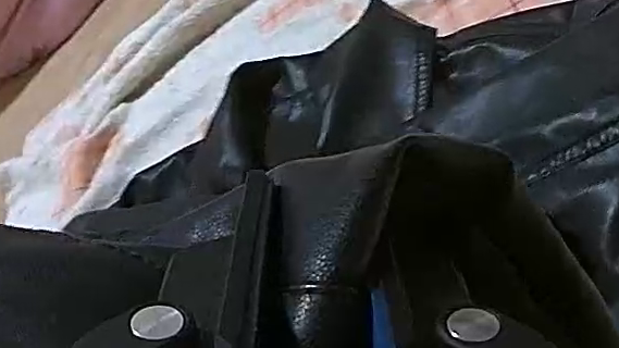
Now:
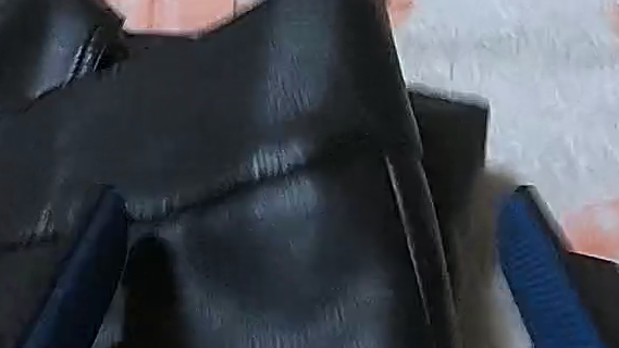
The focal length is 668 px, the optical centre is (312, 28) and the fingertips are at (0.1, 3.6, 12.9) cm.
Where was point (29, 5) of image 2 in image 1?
[368, 47]
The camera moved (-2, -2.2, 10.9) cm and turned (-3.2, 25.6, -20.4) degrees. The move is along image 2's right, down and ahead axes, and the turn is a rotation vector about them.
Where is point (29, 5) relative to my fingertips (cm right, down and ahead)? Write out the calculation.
In image 1: (368, 47)
Lens distortion: too large to triangulate
Estimated depth ≈ 25.5 cm
Right of the camera ≈ -11.5 cm
Down from the camera ≈ -0.9 cm
Offset = (right, down, depth) - fingertips = (-11.5, -0.9, 25.5) - (0.1, 3.6, 12.9) = (-11.6, -4.5, 12.6) cm
If I closed now, would that point be between the fingertips? no
